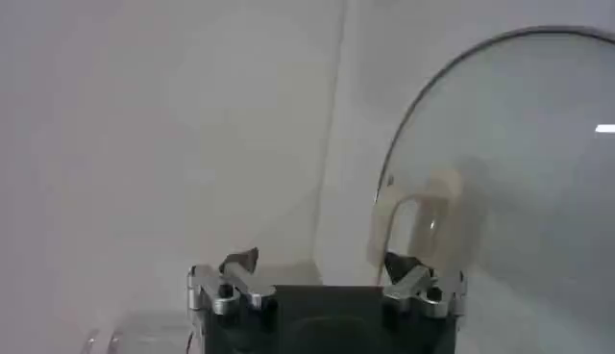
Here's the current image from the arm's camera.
[INFO] the cover near (519, 173) vs the spot at (125, 267) farther: spot at (125, 267)
[INFO] range the spot at (243, 225) to the cover near (519, 173) (centimetres): 51.3
[INFO] the spot at (55, 85) camera range (centimetres): 53.5
